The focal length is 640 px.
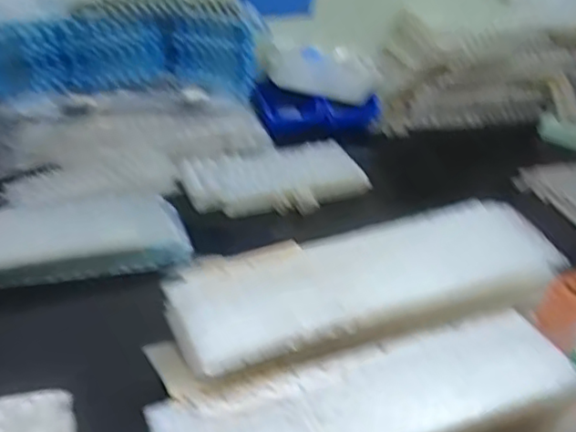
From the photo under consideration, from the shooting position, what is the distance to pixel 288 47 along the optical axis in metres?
1.21

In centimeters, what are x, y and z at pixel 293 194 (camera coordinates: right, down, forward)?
(0.7, -3.5, 105.6)

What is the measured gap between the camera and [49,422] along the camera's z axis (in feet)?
1.77

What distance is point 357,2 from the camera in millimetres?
1213

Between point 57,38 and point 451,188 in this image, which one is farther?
point 451,188

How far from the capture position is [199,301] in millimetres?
621

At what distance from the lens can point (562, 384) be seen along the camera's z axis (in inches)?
26.42

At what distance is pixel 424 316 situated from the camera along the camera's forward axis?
0.71 meters

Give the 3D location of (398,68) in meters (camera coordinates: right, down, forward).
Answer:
(0.215, -0.287, 1.265)

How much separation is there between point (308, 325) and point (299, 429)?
9.9cm

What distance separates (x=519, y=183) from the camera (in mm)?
1209

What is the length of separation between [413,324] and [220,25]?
1.974 feet

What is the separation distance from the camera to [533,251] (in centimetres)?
75.6

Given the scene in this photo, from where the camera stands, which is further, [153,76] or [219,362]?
[153,76]

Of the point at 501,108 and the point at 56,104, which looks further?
the point at 501,108

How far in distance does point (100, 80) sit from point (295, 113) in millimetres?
406

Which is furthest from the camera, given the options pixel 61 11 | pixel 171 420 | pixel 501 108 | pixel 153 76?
pixel 501 108

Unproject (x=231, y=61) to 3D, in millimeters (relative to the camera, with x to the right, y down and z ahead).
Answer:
(-96, -261, 1077)

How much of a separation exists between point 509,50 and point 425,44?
0.597 ft

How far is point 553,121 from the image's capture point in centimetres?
136.2

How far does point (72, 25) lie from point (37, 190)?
10.13 inches

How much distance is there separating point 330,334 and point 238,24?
2.033 ft

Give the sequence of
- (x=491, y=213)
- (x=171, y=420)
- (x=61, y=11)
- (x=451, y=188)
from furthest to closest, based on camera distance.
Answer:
1. (x=451, y=188)
2. (x=61, y=11)
3. (x=491, y=213)
4. (x=171, y=420)
